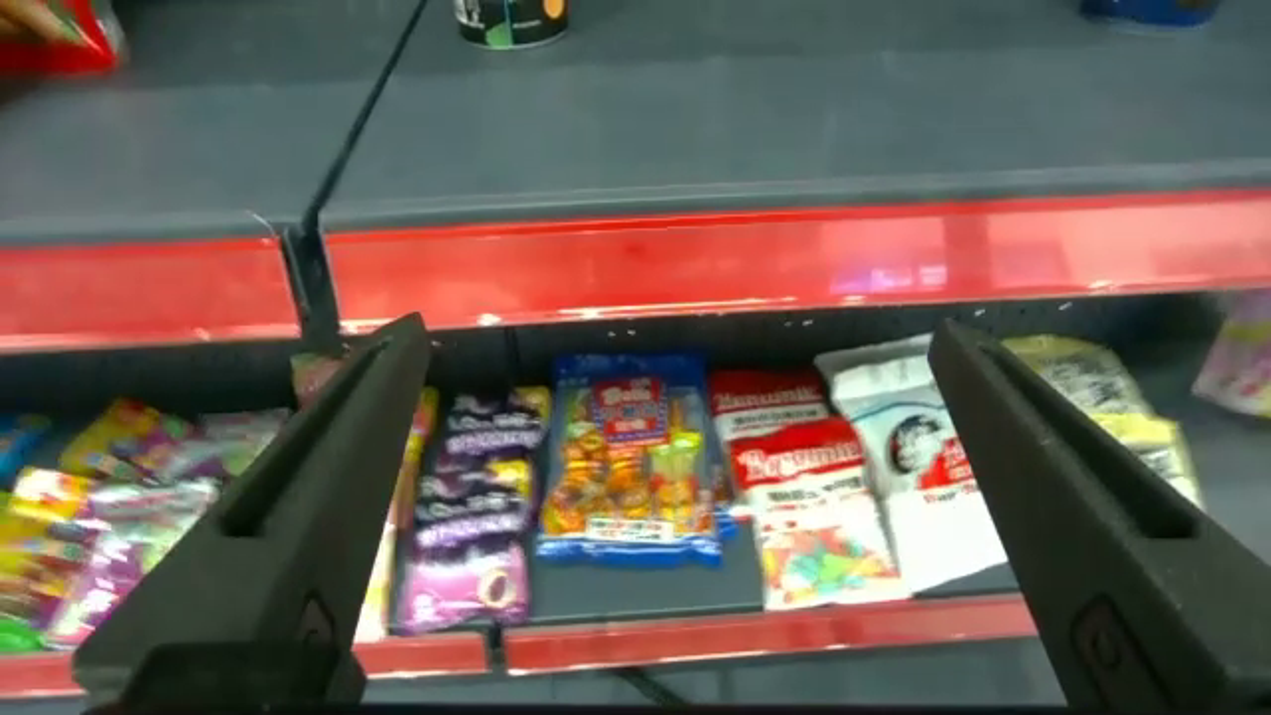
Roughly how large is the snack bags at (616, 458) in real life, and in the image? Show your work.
Real size ≈ 16.2 cm
Opposite edges: (552, 455), (720, 464)
Apparent size = sqrt((720 - 552)^2 + (464 - 455)^2) = 168 px
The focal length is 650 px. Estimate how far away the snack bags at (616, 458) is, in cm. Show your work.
Depth = focal length * real size / apparent size = 650 * 16.2 / 168 = 62.7 cm
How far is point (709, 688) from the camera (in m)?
0.86
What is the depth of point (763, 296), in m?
0.26
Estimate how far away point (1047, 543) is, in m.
0.09
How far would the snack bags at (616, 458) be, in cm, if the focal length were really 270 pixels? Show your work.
Depth = focal length * real size / apparent size = 270 * 16.2 / 168 = 26.0 cm
